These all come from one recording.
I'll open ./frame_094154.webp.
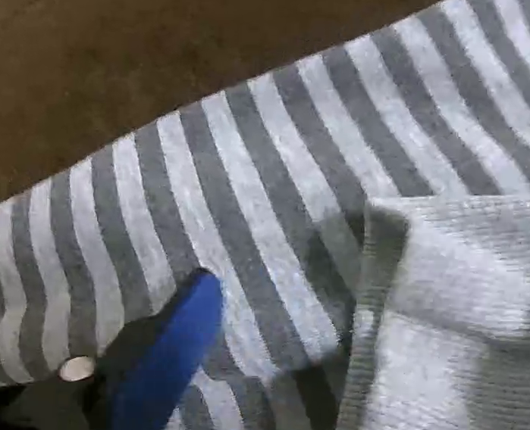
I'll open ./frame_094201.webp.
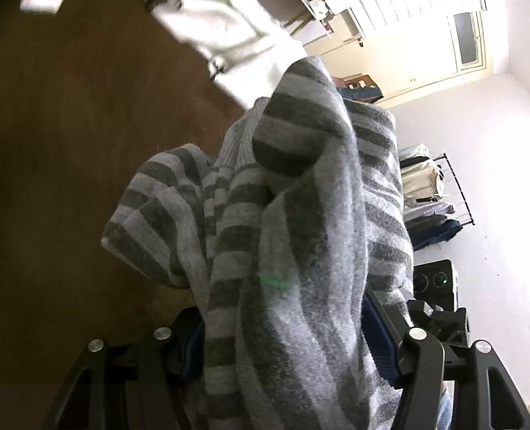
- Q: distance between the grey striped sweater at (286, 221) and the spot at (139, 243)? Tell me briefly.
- Roughly 7.2 centimetres in a straight line.
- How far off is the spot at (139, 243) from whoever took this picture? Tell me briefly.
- Maybe 10.3 centimetres.
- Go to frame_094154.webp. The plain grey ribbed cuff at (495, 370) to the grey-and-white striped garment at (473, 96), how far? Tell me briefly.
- Straight line: 9.0 centimetres.
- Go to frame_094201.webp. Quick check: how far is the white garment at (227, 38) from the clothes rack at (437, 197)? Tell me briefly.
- Somewhere around 163.9 centimetres.
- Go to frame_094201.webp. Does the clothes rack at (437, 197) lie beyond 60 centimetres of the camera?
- yes
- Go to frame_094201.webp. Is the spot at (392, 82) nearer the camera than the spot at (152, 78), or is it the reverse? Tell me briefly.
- The spot at (152, 78), I think.
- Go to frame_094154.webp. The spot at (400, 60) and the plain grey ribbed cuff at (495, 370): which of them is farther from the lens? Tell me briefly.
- It would be the spot at (400, 60).
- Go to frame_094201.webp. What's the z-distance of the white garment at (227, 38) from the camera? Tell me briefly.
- It's about 41.6 centimetres away.
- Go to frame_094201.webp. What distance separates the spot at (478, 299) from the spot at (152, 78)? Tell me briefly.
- Approximately 204.9 centimetres.
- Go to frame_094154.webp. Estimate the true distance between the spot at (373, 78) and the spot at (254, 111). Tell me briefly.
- My estimate is 4.2 centimetres.
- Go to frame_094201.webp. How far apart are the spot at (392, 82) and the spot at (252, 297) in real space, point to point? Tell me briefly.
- About 263.3 centimetres, straight-line.
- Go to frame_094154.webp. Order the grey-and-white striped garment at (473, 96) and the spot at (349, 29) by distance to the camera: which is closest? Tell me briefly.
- Should be the grey-and-white striped garment at (473, 96).
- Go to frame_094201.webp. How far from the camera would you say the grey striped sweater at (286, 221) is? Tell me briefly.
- Maybe 7.6 centimetres.
